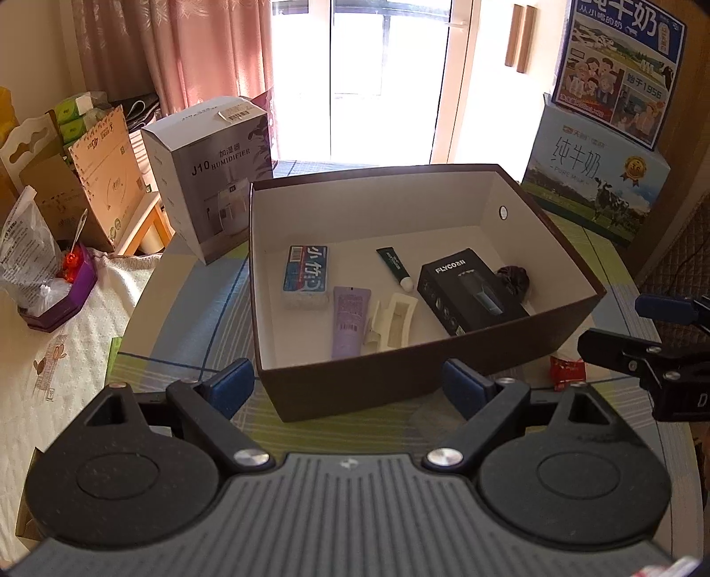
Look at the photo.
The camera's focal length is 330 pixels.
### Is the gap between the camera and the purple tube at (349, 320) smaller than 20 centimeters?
no

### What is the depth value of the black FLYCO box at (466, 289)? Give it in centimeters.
I'd estimate 36.0 centimeters.

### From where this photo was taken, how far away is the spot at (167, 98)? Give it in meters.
1.151 meters or so.

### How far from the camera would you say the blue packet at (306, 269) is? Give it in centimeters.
The depth is 39.4 centimeters.

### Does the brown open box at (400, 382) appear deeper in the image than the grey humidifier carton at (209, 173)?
no

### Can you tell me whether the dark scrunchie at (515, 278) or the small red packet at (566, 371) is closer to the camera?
The small red packet, it seems.

